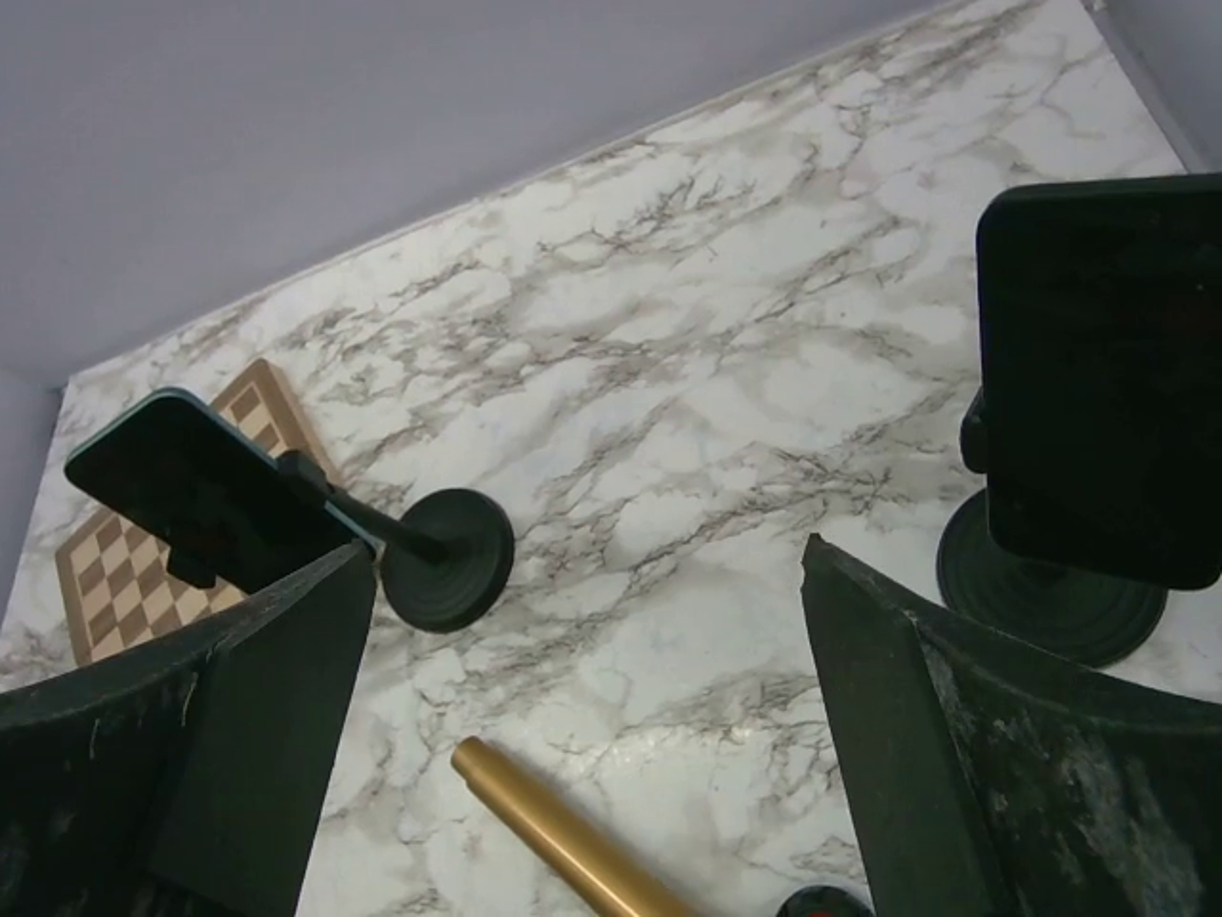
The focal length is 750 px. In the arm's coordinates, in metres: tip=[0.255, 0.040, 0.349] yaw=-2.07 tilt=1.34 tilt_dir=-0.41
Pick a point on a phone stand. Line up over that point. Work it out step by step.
Phone stand: pixel (447, 558)
Going straight down, the gripper lands at: (832, 733)
Error right in the picture ≈ -0.261 m
Error up in the picture ≈ 0.137 m
Picture right, in the arm's axes = (cos(yaw), sin(yaw)) = (cos(-2.07), sin(-2.07)) = (-0.479, -0.878)
Picture up, in the arm's axes = (-sin(yaw), cos(yaw)) = (0.878, -0.479)
Move = error right × picture right + error up × picture up = -0.261 × (-0.479, -0.878) + 0.137 × (0.878, -0.479) = (0.245, 0.164) m
New position = tip + move = (0.255, 0.040) + (0.245, 0.164) = (0.500, 0.204) m
Length of the move = √(0.245² + 0.164²) = 0.295 m
Lined up already (within 0.02 m)? 0.295 ≥ 0.02, so no
